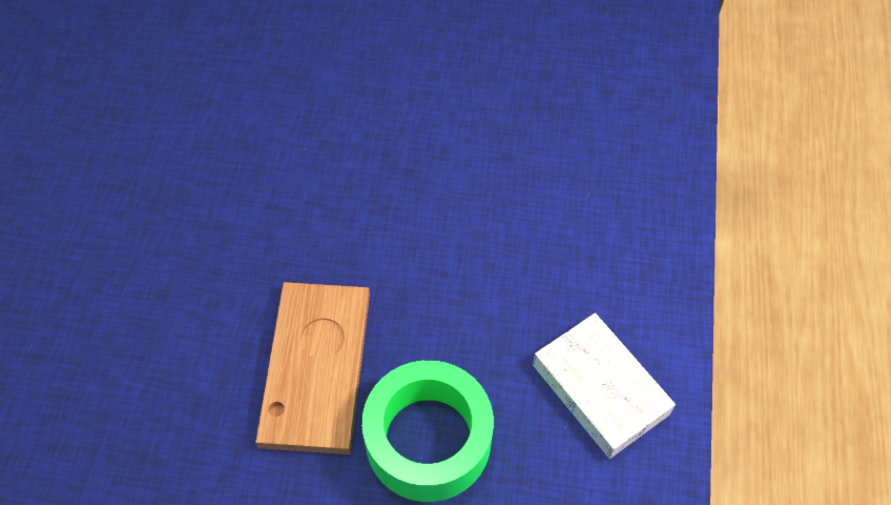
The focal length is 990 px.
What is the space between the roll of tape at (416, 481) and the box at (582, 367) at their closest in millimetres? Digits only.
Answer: 65
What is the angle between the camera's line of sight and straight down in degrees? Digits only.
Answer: 30
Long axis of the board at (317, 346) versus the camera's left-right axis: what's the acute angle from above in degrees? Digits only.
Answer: 86
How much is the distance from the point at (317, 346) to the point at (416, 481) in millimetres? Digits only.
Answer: 171
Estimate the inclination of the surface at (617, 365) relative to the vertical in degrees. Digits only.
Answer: 90
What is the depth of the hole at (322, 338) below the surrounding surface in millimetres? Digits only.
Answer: 3
